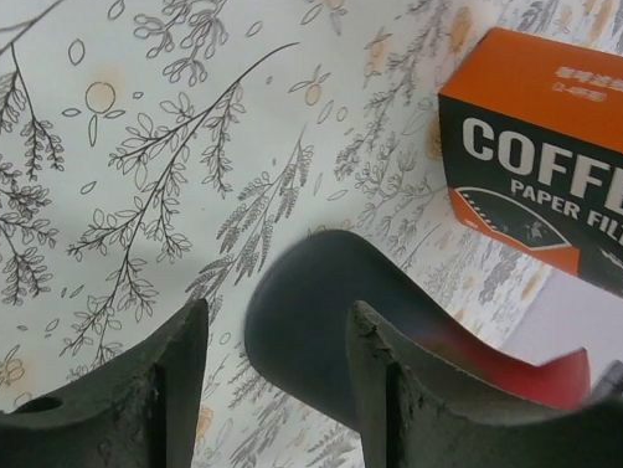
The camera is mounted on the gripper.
Between the spot at pixel x=335, y=101 and the spot at pixel x=426, y=273, the one closer to the camera is the spot at pixel x=335, y=101.
The segment joining the spot at pixel x=88, y=173 and the spot at pixel x=343, y=56 has a length of 11.4 cm.
The spot at pixel x=88, y=173 sits 14.5 cm from the camera.
The spot at pixel x=255, y=335 sits deeper in the scene than the spot at pixel x=102, y=163, by 8.5 cm.
